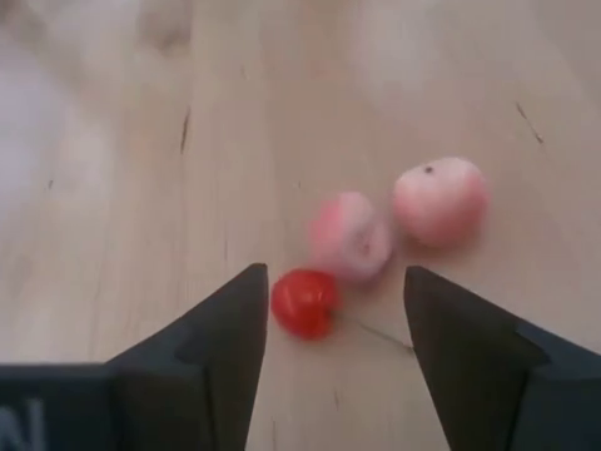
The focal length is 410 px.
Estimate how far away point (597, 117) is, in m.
0.165
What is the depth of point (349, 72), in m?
0.217
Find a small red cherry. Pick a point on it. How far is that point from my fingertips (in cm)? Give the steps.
Where the fingertips would meet: pixel (339, 292), depth: about 10.9 cm
Small red cherry: pixel (304, 300), depth: about 14.3 cm
Ahead = object depth - fingertip depth = 14.3 - 10.9 = 3.4 cm
Right of the fingertips: about -0.9 cm
Down from the fingertips: about 0.9 cm
Total distance = sqrt(ahead^2 + right^2 + down^2) = sqrt(3.4^2 + (-0.9)^2 + 0.9^2) = 3.6 cm
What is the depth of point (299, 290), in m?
0.145
